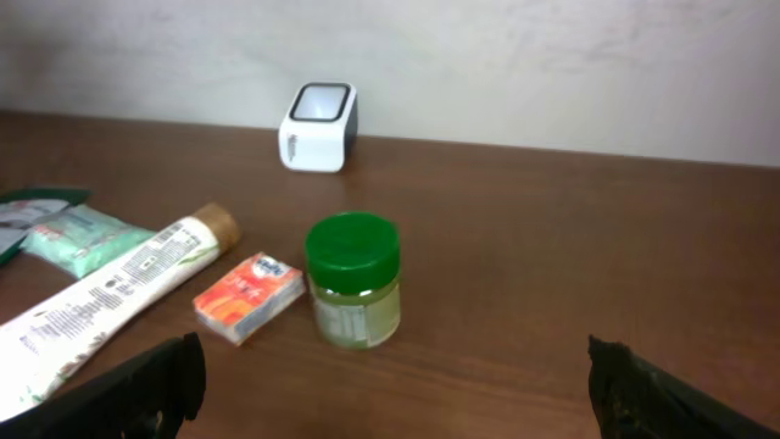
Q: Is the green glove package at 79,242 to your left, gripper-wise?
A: Yes.
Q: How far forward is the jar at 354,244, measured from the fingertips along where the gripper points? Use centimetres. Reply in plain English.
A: The fingertips would come level with the jar at 354,244 after a forward move of 16.6 cm.
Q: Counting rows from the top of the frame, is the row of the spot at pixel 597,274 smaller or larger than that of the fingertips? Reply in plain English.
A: The row number is smaller for the spot at pixel 597,274.
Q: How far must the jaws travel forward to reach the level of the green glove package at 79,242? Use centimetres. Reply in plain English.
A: The gripper's remaining advance to be level with the green glove package at 79,242 is 25.4 cm.
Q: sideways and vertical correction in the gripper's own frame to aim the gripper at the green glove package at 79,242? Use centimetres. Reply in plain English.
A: In the end effector's frame, pointing the fingers straight at the green glove package at 79,242 calls for a shift of 29.2 cm left and 10.3 cm down.
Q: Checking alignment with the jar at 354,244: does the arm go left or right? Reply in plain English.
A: For alignment with the jar at 354,244, the direction of travel is left.
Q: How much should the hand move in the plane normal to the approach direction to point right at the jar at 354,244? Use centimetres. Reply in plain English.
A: To center the jar at 354,244 on the tool axis, the gripper moves 2.3 cm left and 5.7 cm down.
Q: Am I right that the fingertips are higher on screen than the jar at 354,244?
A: No.
